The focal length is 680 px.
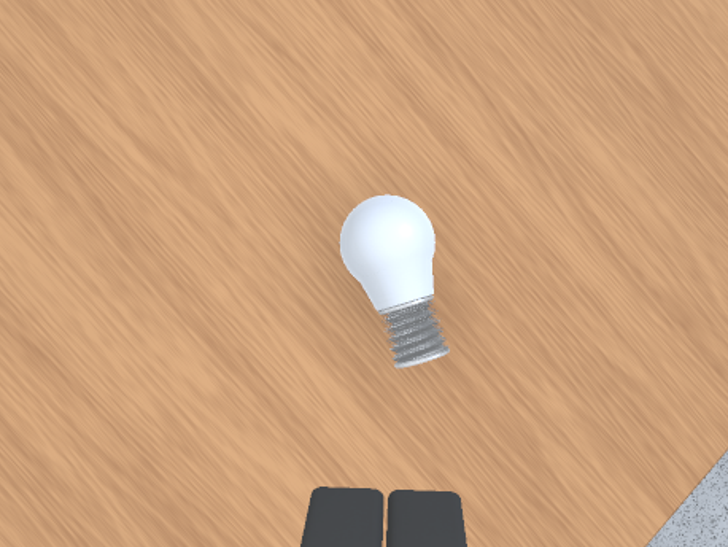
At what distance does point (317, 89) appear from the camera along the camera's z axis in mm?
324

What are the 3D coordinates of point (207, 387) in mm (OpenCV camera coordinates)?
(-68, 49, 303)

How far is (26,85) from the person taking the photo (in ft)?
0.994

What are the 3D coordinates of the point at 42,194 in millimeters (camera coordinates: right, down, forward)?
(-138, -34, 300)

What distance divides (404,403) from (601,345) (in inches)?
4.04

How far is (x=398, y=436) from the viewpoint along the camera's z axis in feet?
1.030

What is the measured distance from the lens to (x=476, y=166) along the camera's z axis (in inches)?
13.10

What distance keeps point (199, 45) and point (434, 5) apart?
11.8cm

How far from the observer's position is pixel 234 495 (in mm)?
300

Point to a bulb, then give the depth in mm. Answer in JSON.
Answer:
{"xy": [396, 272], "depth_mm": 284}

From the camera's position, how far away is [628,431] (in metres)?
0.332

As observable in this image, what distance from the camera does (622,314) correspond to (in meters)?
0.338

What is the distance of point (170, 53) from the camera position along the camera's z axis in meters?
0.314

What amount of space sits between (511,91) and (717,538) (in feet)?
1.067
